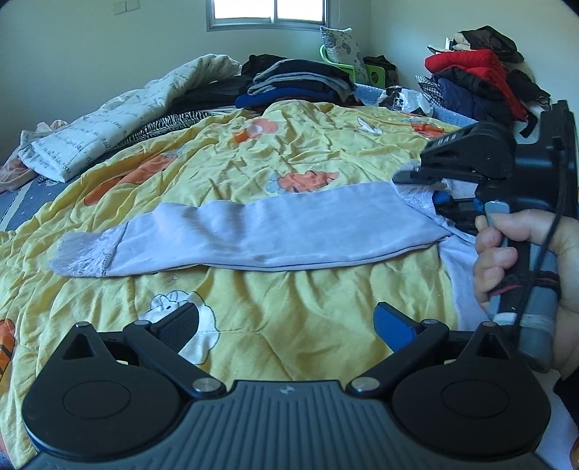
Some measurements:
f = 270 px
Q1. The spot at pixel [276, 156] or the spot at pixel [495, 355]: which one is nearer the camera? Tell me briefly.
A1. Should be the spot at pixel [495, 355].

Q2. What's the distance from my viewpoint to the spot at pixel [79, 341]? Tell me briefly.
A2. Close to 0.069 meters.

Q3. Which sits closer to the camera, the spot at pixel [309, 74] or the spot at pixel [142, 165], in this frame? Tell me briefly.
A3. That would be the spot at pixel [142, 165].

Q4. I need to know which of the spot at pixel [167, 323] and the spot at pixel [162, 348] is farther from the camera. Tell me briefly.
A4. I think the spot at pixel [167, 323].

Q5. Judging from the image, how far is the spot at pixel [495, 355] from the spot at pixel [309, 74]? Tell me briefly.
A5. Looks like 0.671 meters.

